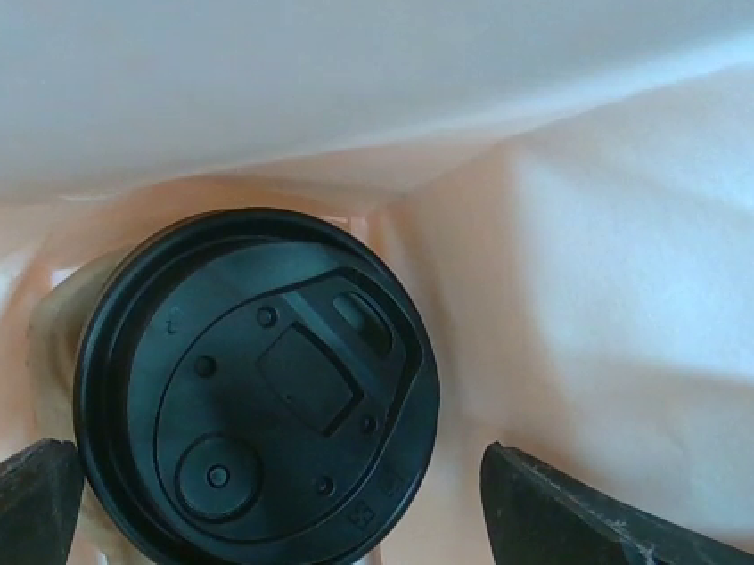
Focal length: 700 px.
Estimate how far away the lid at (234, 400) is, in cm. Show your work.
True size ≈ 7.8 cm
Opposite edges: (75, 400), (437, 400)
Apparent size = 437 − 75 = 362 px
Distance from the camera = focal length × true size / apparent size = 700 × 7.8 / 362 = 15.1 cm
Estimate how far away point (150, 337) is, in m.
0.142
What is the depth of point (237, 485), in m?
0.149
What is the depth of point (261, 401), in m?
0.150
